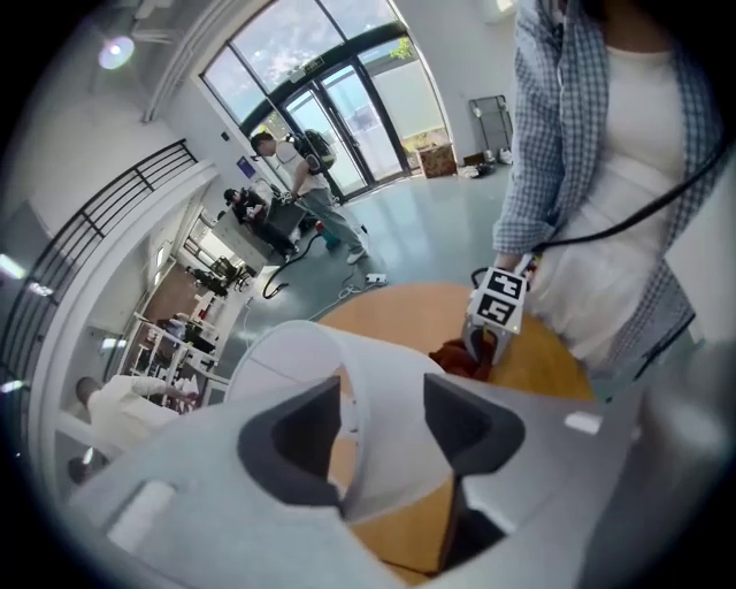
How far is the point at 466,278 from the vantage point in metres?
1.227

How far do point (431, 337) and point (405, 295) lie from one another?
0.164 metres

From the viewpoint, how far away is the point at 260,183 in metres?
2.691

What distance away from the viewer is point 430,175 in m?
2.463

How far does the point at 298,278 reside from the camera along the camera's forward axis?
7.984 feet

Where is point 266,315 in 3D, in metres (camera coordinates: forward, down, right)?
(2.300, 0.355, -1.603)

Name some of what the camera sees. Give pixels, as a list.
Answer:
- thin shade wall (385, 449)

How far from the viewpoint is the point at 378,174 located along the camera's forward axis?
298.7 centimetres

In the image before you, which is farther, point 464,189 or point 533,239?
point 464,189

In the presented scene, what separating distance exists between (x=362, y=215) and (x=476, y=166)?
1.912 metres

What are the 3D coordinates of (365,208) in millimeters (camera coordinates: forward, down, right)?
(2780, -1418, -165)

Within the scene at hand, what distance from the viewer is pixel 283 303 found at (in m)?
2.252

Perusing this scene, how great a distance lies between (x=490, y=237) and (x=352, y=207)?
2545 millimetres

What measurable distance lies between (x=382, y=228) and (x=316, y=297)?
3.922 feet

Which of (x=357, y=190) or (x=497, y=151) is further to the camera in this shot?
(x=357, y=190)

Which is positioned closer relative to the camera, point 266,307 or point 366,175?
point 266,307

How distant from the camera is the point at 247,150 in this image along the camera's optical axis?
2224mm

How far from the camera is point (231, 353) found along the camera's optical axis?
2234 mm
